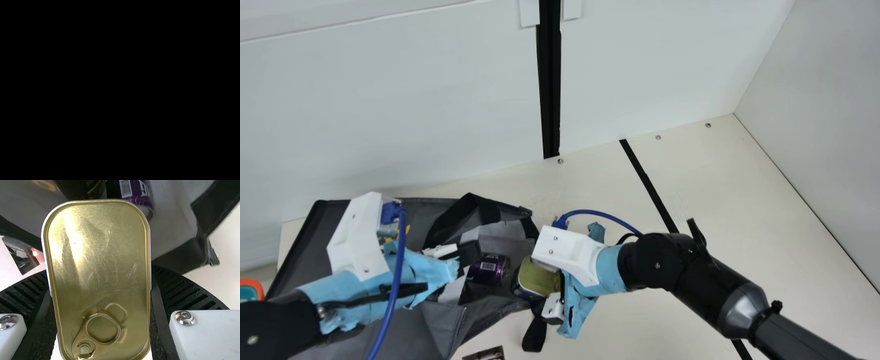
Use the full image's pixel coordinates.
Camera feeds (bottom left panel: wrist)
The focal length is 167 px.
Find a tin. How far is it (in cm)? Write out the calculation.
Position in the image: (97, 237)
Edge pixels: (48, 281), (150, 279)
Size in the image = √((150 − 48)² + (281 − 279)²) = 102 px
Actual size ≈ 5.3 cm
Distance from the camera = focal length × actual size / size in the image = 167 × 5.3 / 102 = 8.7 cm
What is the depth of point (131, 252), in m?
0.088
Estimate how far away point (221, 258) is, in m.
0.242
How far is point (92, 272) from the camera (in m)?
0.087
